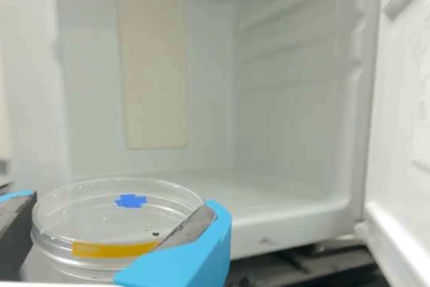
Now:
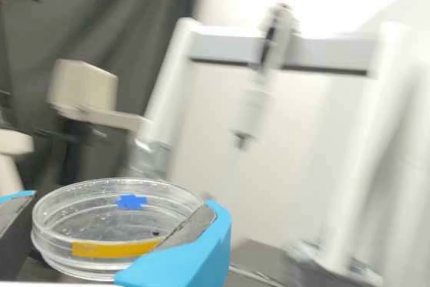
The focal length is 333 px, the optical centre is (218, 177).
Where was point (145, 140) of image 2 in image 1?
out of view
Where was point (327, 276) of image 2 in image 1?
out of view
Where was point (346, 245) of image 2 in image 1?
out of view
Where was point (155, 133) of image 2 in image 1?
out of view
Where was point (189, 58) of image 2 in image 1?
out of view
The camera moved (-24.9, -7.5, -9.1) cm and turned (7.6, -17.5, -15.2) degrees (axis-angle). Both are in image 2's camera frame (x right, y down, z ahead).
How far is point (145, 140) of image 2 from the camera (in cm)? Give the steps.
Match in image 1: out of view, so can't triangulate
Estimated depth ≈ 45.3 cm
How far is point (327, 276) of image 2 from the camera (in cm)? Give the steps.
Match in image 1: out of view, so can't triangulate
Estimated depth ≈ 34.0 cm
